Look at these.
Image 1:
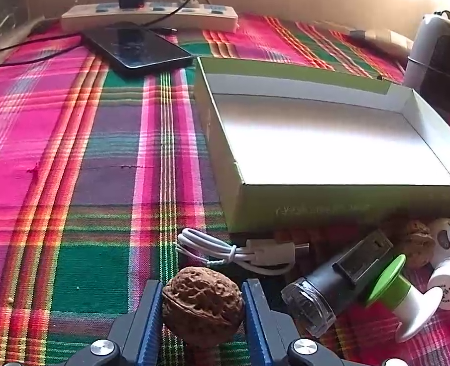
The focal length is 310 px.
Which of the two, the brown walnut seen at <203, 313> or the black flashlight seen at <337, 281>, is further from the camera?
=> The black flashlight.
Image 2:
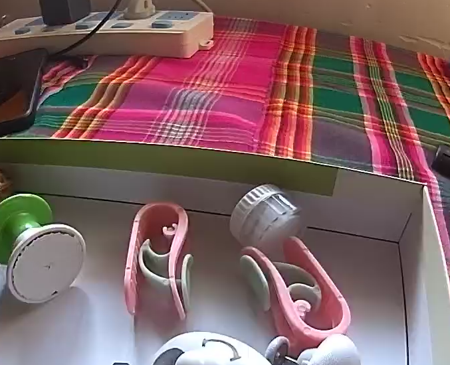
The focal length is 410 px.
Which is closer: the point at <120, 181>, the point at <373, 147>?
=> The point at <120, 181>.
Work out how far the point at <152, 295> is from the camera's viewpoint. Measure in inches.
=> Roughly 6 inches.
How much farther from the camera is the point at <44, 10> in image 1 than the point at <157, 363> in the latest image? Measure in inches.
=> 13 inches.
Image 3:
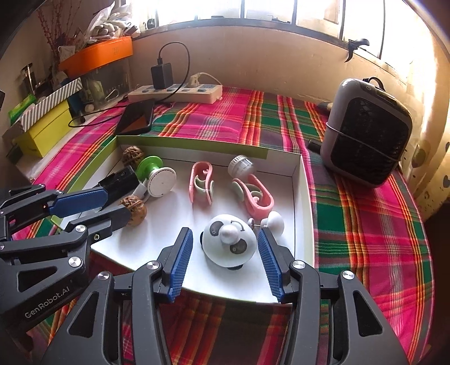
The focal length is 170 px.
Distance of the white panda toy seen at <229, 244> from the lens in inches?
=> Roughly 5 inches.
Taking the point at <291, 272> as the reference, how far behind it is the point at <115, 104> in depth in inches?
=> Roughly 13 inches.
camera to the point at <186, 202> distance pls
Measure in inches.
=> Roughly 7 inches.
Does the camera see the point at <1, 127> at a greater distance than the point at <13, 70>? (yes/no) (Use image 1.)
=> No.
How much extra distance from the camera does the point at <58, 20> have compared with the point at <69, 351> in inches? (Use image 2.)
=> Roughly 10 inches.
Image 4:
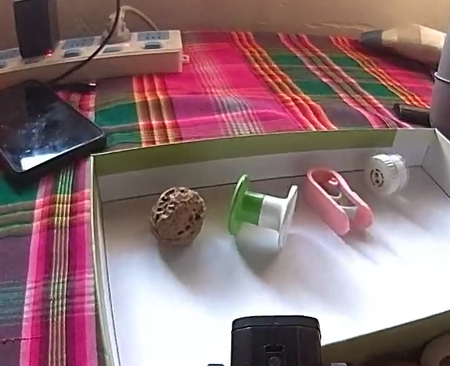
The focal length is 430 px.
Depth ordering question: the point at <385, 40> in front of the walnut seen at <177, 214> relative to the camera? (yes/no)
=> No.
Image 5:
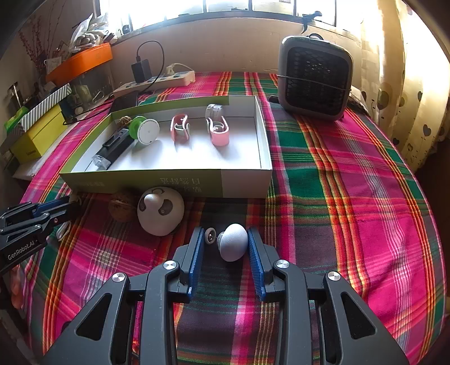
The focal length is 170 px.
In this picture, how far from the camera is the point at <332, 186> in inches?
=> Roughly 6 inches.
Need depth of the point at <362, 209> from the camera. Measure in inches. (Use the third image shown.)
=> Roughly 7 inches.
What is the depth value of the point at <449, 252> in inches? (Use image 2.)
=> Roughly 7 inches.
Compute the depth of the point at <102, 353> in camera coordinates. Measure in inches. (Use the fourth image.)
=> Roughly 7 inches.
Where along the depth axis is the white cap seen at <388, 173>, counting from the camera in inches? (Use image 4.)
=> Roughly 10 inches.
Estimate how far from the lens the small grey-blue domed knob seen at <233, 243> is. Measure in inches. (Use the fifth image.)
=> Roughly 4 inches.
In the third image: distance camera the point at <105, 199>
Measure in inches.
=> Roughly 5 inches.
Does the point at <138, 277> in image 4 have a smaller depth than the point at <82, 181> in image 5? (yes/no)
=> No.
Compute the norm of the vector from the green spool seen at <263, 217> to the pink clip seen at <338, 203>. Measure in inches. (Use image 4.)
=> Roughly 2 inches.
